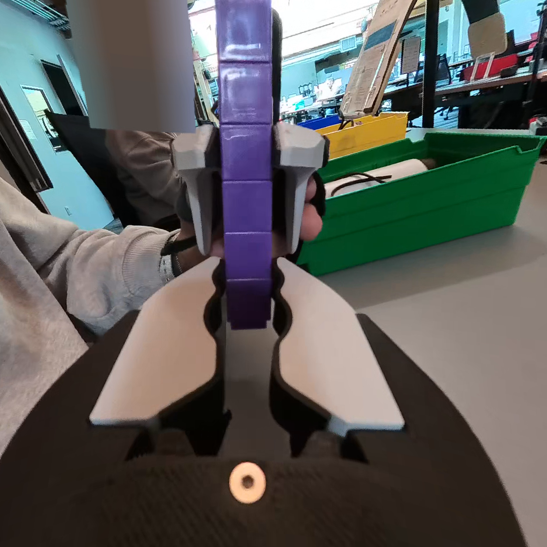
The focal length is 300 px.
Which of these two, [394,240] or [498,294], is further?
[394,240]

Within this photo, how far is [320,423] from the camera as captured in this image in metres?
0.067

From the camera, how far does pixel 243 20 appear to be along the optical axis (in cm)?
10.0

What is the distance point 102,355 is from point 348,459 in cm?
6.5

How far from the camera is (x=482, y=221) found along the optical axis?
0.392 meters

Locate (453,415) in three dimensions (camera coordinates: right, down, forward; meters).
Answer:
(0.039, 0.032, 0.070)

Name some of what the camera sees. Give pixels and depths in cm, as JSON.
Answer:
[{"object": "desk", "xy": [470, 287], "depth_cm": 31.7}, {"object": "purple block bar", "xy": [246, 153], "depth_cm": 11.0}]

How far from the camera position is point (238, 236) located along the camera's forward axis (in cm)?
11.8

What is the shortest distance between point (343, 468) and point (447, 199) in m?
0.383

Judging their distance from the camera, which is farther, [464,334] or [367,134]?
[367,134]

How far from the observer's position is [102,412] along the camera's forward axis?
0.062 metres

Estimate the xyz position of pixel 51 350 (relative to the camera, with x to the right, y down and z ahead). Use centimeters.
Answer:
(-21.7, 7.4, 26.9)

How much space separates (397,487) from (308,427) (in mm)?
23

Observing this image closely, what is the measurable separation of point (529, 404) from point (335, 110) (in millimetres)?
5458

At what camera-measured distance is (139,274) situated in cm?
29.7

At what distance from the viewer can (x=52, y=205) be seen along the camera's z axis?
3.461m

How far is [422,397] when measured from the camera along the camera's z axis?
73 millimetres

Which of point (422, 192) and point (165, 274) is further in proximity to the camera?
point (422, 192)
